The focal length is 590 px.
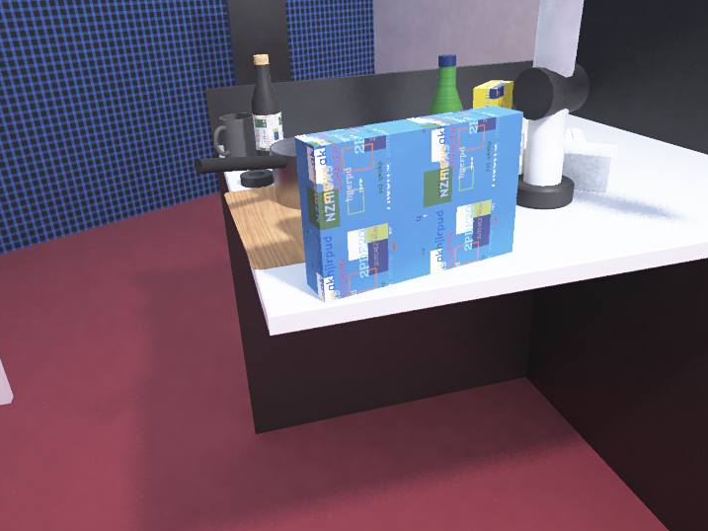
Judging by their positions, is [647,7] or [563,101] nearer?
[563,101]

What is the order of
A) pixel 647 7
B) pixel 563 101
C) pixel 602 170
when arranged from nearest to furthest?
pixel 563 101 → pixel 602 170 → pixel 647 7

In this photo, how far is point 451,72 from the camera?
101.2 cm

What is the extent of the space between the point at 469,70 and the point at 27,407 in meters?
1.853

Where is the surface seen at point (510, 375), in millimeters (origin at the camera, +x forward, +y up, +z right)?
(2080, -387, 548)

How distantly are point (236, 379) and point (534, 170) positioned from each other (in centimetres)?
151.1

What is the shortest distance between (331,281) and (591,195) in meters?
0.557

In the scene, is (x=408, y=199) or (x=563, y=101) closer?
(x=408, y=199)

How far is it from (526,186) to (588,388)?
1003 millimetres

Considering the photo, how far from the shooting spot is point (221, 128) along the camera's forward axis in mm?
1287

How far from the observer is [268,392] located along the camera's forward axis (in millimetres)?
1833

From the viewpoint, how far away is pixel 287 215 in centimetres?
99.6

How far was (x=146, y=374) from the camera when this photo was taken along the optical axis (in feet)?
7.248

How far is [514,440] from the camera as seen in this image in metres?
1.816

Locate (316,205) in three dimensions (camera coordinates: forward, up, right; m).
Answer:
(0.665, 0.068, -0.043)

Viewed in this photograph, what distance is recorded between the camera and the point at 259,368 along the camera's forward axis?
1.789 meters

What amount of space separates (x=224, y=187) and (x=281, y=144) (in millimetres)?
490

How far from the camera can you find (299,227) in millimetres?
943

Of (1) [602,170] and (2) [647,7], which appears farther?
(2) [647,7]

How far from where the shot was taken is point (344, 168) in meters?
0.657

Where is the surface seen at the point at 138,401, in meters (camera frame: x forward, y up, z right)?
(2.064, -0.480, -0.762)

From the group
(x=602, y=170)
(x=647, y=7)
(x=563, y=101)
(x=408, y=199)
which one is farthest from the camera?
(x=647, y=7)
